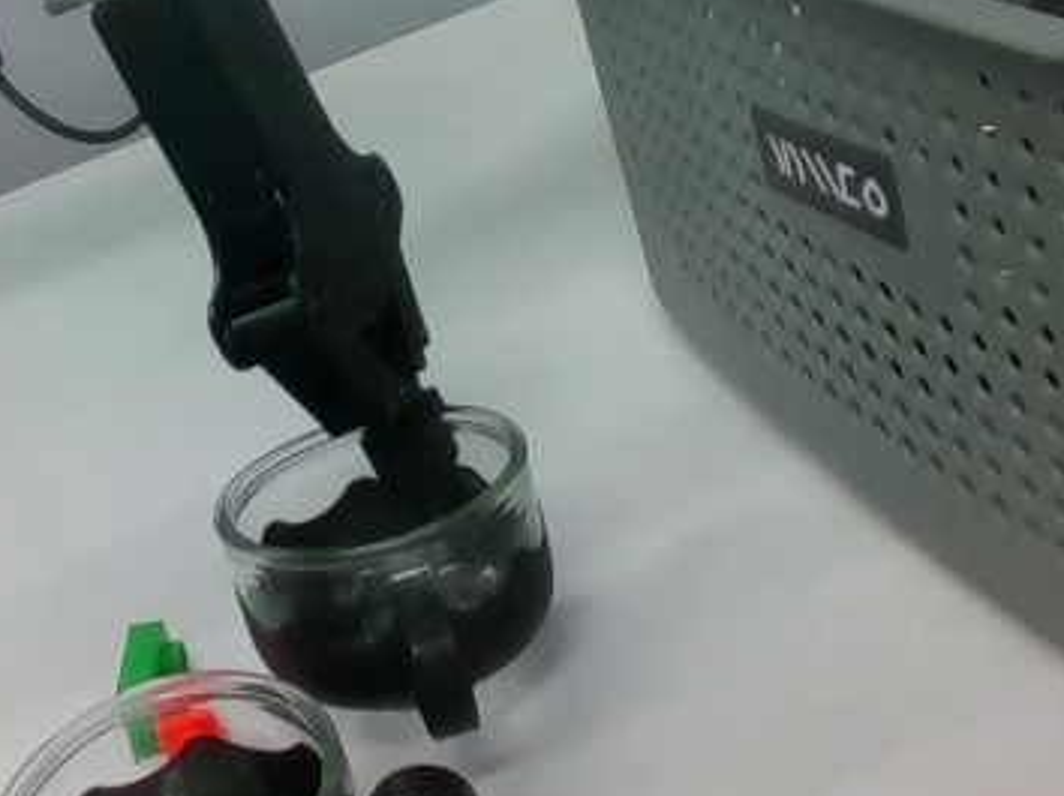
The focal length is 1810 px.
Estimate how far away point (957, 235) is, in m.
0.370
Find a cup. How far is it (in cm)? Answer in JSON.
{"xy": [401, 623], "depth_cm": 41.0}
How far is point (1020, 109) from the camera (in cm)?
33.2
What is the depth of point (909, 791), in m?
0.391
